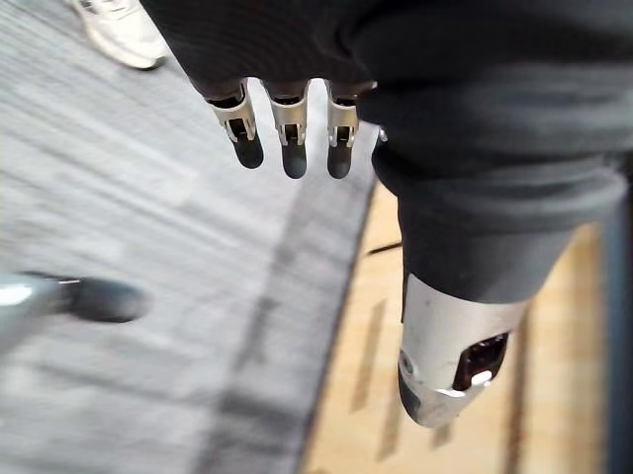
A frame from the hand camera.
What's the camera's distance to the spot at (x=302, y=427) (millimeters)?
689
Estimate the distance that separates the spot at (x=351, y=211) and the spot at (x=430, y=330). (Unit: millimeters)
808
How far away from the viewer does the spot at (x=208, y=283) sit (millimeters)?
648
which one is more distant the spot at (x=302, y=222) or the spot at (x=90, y=271)
spot at (x=302, y=222)
Tell me which of the spot at (x=351, y=211) and the spot at (x=430, y=330) sits nearer to the lens.
spot at (x=430, y=330)
The spot at (x=302, y=427) from the spot at (x=302, y=222), distance (millimeters)?
490
Please report the distance between the lens and the spot at (x=191, y=421). (Unit: millimeters)
583
Q: distance between the spot at (x=191, y=421) and the spot at (x=208, y=283) (millimeters)?
266
